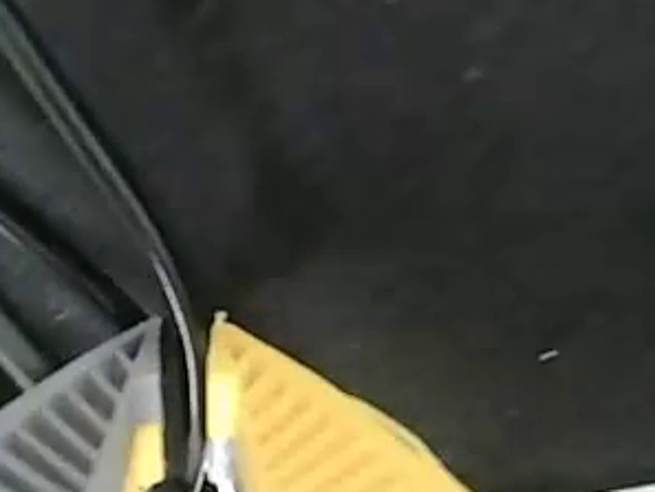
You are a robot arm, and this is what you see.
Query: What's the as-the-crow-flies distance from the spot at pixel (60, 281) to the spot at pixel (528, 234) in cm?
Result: 6.0 centimetres
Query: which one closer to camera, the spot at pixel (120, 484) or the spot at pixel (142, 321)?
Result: the spot at pixel (120, 484)
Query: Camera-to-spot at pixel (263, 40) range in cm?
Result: 11.2 centimetres
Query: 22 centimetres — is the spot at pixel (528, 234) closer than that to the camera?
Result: yes
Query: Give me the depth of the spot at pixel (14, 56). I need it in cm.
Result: 10.8 centimetres
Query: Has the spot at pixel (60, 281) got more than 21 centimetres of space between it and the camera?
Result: no
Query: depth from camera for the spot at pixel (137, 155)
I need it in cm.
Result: 11.8 centimetres
